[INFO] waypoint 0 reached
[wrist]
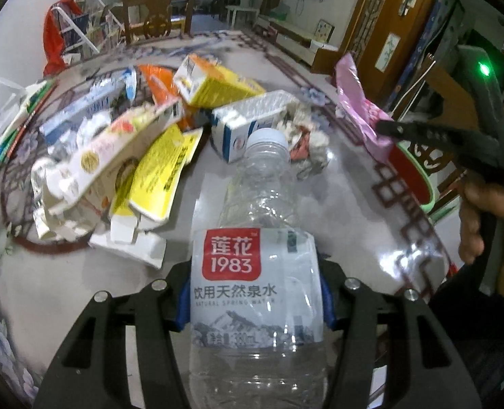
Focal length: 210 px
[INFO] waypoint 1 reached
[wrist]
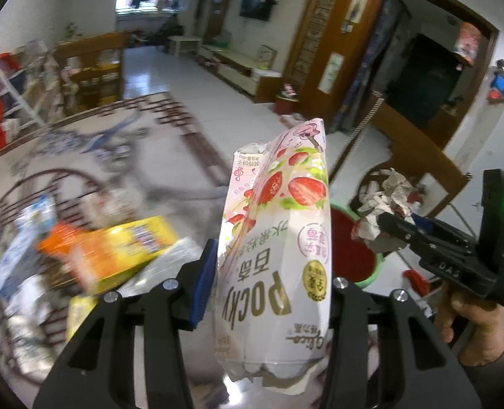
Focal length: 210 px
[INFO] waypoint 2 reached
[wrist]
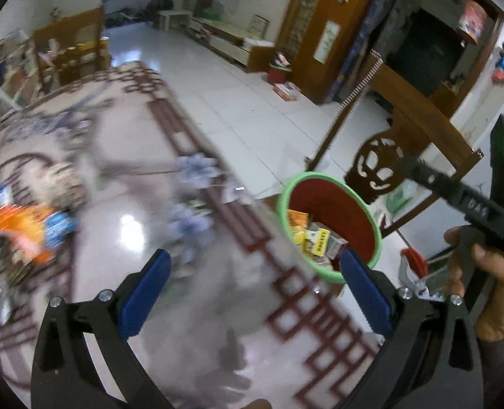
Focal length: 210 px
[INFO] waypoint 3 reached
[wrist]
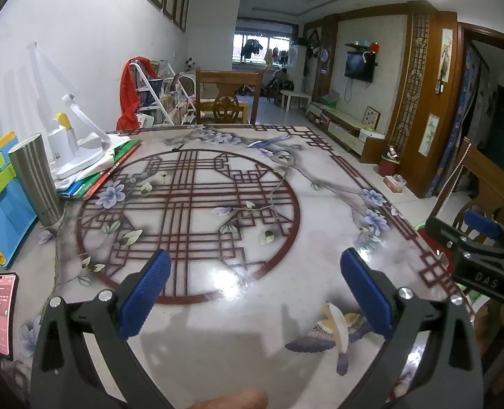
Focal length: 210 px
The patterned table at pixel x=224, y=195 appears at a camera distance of 0.389 m.
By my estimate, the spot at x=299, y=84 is 4.435 m from the camera.
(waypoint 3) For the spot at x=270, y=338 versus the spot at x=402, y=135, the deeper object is the spot at x=402, y=135.
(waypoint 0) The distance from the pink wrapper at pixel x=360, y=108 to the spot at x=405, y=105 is 0.571 m.
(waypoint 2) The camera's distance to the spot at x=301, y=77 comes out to 1.993 m.
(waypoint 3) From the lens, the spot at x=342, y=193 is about 0.427 m away.
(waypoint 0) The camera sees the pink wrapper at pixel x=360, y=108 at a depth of 0.205 m.
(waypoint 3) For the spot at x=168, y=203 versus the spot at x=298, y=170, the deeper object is the spot at x=298, y=170.
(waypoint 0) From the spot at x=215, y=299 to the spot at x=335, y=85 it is 2.603 m.
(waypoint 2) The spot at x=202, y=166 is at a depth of 0.298 m.
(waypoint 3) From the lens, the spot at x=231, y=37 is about 2.751 m away.
